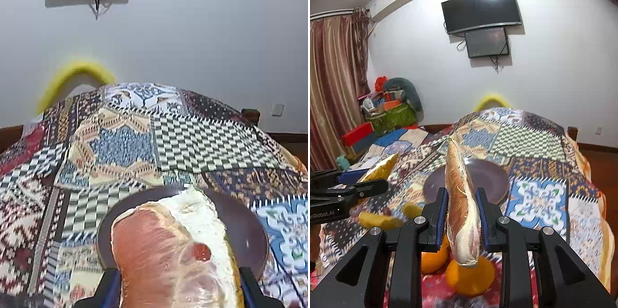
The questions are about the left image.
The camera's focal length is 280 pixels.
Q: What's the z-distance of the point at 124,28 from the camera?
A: 1337 mm
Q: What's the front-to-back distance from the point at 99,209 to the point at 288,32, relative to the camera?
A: 1122 mm
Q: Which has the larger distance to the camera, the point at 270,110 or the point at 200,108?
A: the point at 270,110
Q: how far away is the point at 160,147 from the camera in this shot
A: 540 mm
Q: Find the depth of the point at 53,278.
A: 247 mm
